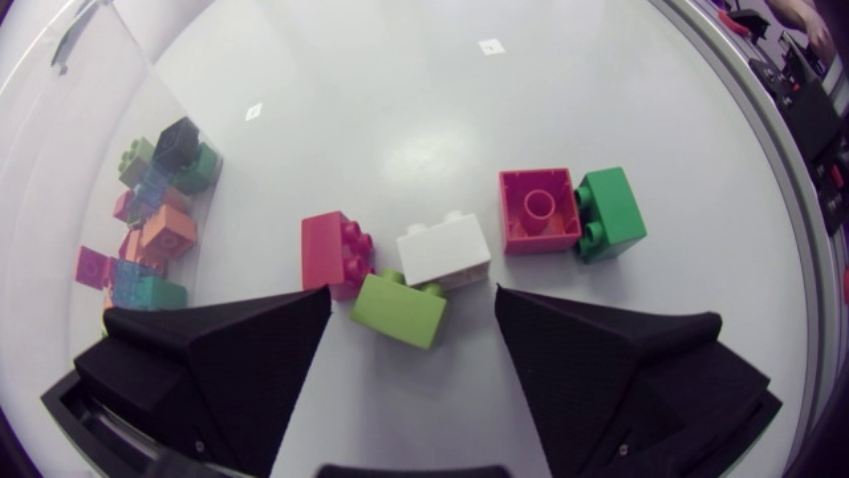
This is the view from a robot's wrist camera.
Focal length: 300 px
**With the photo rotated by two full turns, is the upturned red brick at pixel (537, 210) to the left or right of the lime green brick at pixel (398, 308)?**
Right.

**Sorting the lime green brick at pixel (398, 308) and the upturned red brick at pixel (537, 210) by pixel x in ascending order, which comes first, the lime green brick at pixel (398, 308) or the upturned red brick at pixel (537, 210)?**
The lime green brick.

